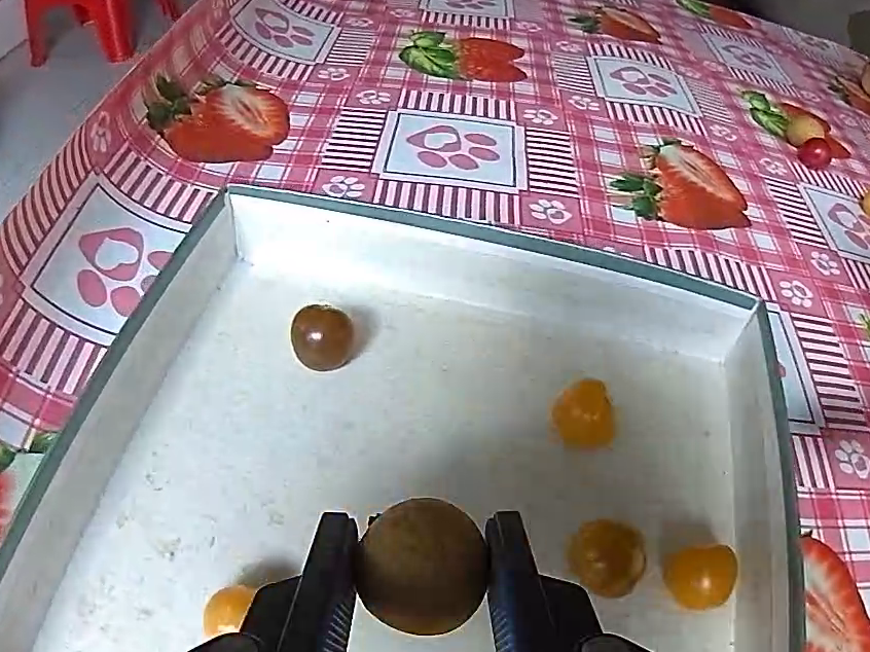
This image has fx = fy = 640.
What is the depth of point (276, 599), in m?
0.089
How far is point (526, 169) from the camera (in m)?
0.313
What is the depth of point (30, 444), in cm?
18.6
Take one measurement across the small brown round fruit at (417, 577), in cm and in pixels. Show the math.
Real size ~ 2.5 cm
Endpoints: (391, 625), (456, 507)
Size in pixels = sqrt((456 - 391)**2 + (625 - 507)**2) = 135 px
